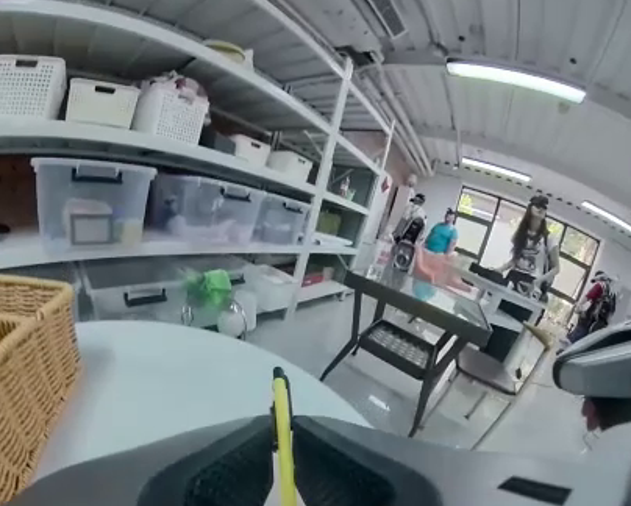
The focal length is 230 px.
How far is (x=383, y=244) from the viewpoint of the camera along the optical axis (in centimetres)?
100.3

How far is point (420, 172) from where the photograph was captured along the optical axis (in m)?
5.052

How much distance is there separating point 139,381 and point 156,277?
923mm

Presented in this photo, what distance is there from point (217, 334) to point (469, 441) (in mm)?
1557

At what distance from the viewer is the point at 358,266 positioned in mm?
2652

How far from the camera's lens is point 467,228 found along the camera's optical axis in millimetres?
5032

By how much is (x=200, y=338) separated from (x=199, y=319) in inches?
34.18

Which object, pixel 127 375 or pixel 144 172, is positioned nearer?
pixel 127 375

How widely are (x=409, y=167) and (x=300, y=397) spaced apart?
17.689ft

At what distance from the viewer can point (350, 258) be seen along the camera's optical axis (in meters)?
2.546

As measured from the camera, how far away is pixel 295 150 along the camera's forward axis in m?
2.119

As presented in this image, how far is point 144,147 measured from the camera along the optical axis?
0.716 meters

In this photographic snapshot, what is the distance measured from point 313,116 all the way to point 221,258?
1.000m

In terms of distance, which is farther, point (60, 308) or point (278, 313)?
point (278, 313)

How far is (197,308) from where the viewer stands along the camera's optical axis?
995 millimetres

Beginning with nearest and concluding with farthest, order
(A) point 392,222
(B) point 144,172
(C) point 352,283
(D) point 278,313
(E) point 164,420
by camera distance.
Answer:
(E) point 164,420 → (B) point 144,172 → (C) point 352,283 → (D) point 278,313 → (A) point 392,222

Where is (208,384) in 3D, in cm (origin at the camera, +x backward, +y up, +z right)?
(-19.5, -13.0, -10.6)

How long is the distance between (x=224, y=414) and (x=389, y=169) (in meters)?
4.402

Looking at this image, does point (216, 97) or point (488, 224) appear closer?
point (216, 97)

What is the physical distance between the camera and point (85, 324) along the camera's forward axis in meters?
0.201

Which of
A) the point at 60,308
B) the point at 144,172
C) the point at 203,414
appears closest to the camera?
the point at 60,308

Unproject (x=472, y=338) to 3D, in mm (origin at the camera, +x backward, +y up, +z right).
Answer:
(-736, -272, 563)

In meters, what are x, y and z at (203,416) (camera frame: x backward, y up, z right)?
(-0.157, -0.139, -0.095)
